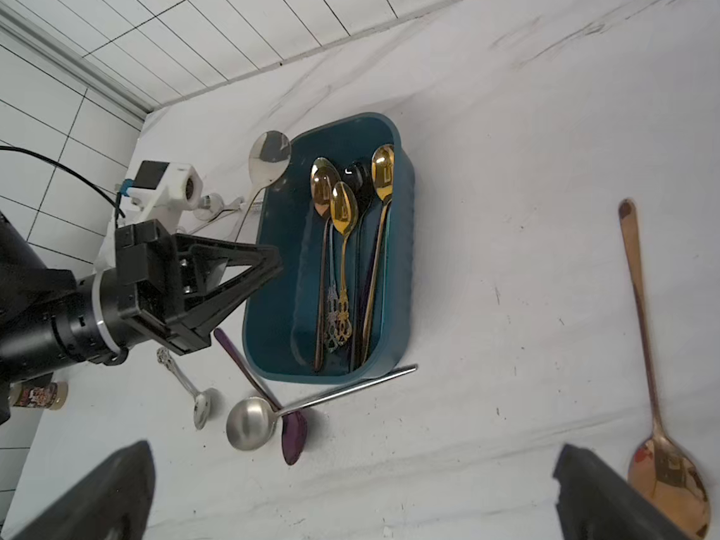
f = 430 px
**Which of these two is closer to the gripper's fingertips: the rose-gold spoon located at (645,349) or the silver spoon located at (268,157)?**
rose-gold spoon

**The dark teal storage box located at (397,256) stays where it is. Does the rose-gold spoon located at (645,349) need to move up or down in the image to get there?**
up

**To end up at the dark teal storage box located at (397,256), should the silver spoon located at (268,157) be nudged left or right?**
right

